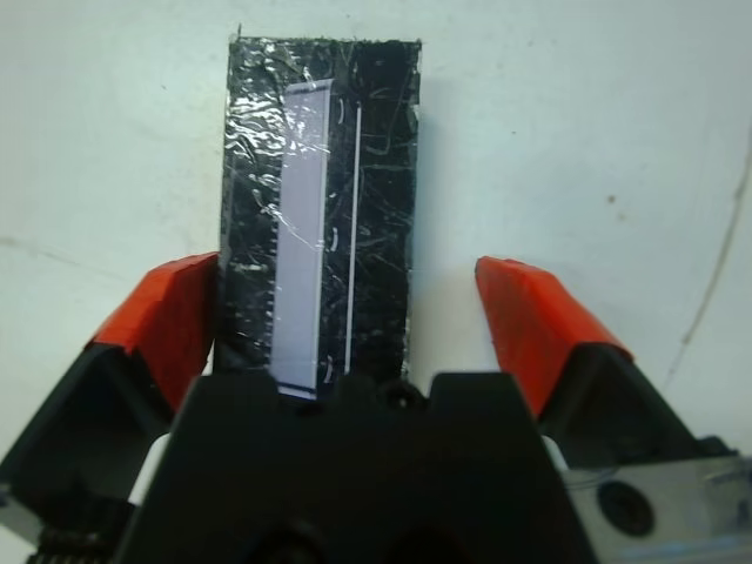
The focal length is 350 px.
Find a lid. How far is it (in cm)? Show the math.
Pixel: (320, 223)
Endpoints: (222, 213), (411, 222)
Apparent size = √((411 - 222)² + (222 - 213)²) = 189 px
Actual size ≈ 5.7 cm
Depth = focal length · actual size / apparent size = 350 · 5.7 / 189 = 10.6 cm
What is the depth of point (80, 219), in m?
0.142
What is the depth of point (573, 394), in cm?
7.8
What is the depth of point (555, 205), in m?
0.137
